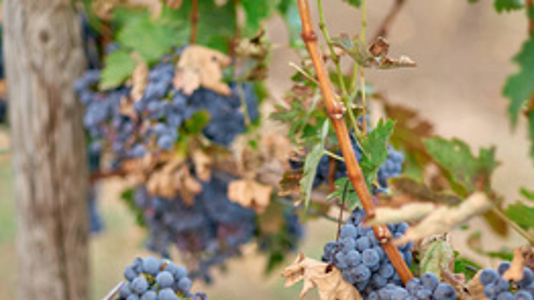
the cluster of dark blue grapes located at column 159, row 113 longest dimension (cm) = 20
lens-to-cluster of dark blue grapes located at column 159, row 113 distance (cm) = 150
